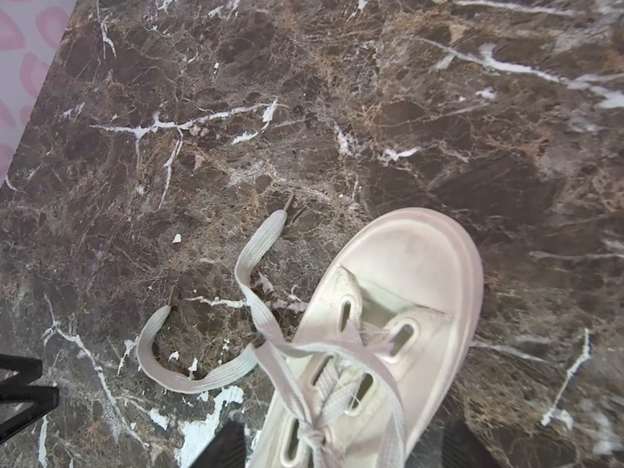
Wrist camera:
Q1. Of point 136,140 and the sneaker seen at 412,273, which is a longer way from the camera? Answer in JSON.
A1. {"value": "point 136,140"}

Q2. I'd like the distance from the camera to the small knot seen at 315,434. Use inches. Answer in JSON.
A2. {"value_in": 5.8}

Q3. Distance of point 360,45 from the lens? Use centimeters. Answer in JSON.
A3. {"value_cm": 28.3}

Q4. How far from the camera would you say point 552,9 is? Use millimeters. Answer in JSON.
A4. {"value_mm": 216}

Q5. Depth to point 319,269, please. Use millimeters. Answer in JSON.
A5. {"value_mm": 250}

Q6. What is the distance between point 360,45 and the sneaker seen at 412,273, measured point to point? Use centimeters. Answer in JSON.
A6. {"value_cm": 20.5}

